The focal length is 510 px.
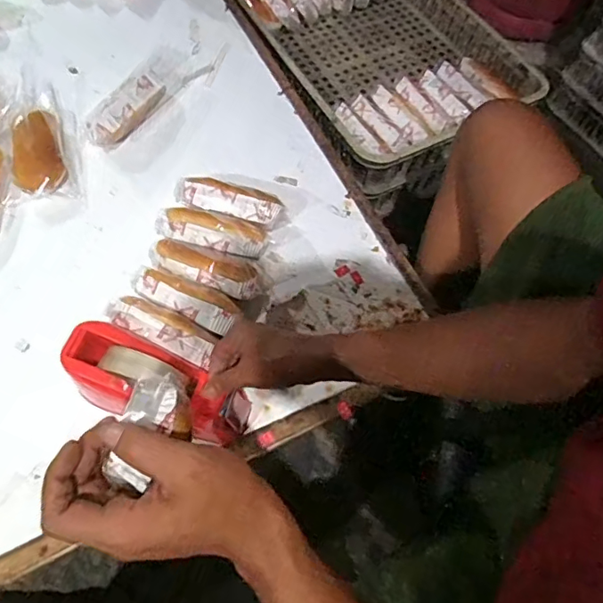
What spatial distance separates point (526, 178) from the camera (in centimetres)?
61.1

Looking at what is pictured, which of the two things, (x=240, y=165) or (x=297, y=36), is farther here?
(x=297, y=36)

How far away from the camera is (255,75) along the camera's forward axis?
821 mm

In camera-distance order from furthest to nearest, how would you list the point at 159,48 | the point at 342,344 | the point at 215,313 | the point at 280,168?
the point at 159,48, the point at 280,168, the point at 215,313, the point at 342,344

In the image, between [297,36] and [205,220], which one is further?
[297,36]

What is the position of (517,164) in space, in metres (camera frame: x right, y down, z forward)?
(0.262, -0.169, 0.613)

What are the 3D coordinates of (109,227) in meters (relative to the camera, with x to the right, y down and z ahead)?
(-0.270, -0.105, 0.695)

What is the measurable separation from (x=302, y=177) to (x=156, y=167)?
0.729 feet

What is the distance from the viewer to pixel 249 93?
81.1cm

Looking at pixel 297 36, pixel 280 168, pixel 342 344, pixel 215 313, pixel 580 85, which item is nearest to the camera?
pixel 342 344

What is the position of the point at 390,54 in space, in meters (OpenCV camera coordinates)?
(0.194, -0.539, 1.051)

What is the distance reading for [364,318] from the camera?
0.697 m

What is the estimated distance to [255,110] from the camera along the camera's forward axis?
80.5cm

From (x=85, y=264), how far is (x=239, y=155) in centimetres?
27.4

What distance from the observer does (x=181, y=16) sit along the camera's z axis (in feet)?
2.940

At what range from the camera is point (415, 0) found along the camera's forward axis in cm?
110.3

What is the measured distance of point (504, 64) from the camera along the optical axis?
3.232 feet

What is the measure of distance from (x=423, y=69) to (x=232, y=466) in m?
0.980

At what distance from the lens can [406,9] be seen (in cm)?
110.7

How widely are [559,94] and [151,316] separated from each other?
117.6cm

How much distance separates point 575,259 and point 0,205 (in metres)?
0.732

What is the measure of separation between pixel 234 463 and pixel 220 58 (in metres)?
0.721

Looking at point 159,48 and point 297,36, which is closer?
point 159,48
